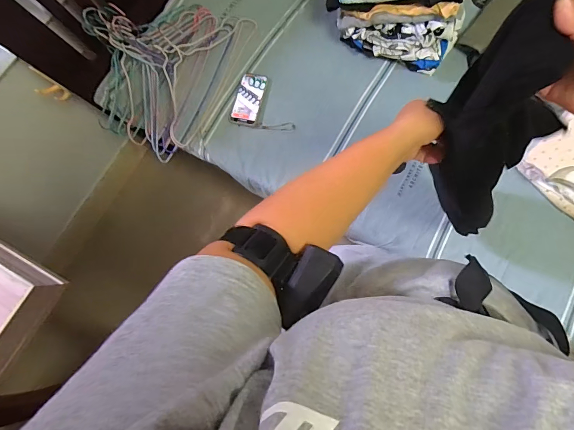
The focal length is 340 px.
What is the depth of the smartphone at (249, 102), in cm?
93.8
